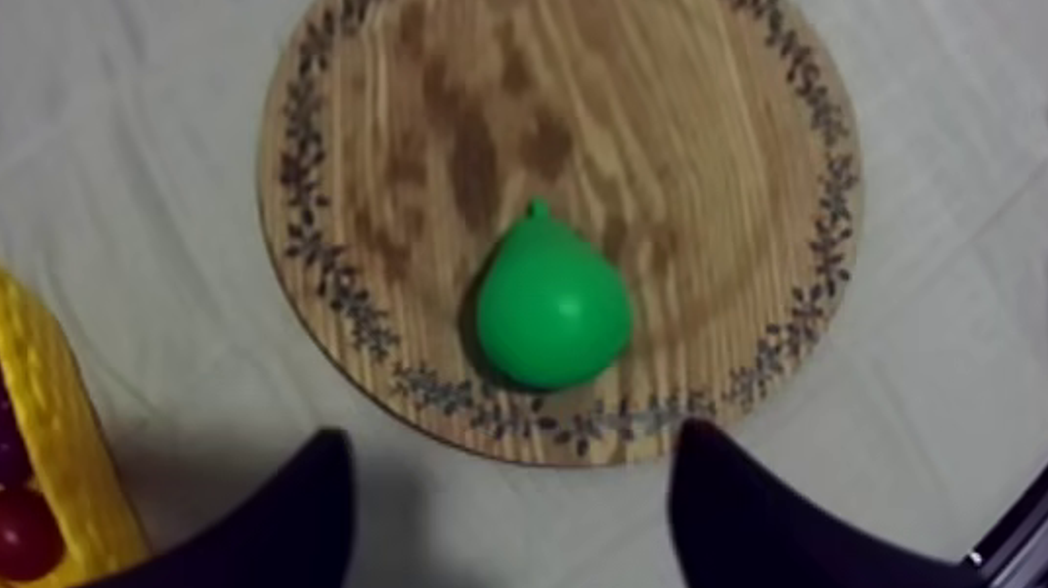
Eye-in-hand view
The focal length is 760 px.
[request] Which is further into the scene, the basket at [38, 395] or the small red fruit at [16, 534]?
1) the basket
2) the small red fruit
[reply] 2) the small red fruit
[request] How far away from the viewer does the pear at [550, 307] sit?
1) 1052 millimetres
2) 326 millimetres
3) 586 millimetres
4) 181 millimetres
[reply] 2) 326 millimetres
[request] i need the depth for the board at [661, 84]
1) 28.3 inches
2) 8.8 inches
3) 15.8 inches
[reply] 3) 15.8 inches
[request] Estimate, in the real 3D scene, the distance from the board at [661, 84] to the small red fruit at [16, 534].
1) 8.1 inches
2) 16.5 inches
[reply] 2) 16.5 inches
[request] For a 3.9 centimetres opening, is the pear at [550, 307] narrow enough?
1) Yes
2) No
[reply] 2) No
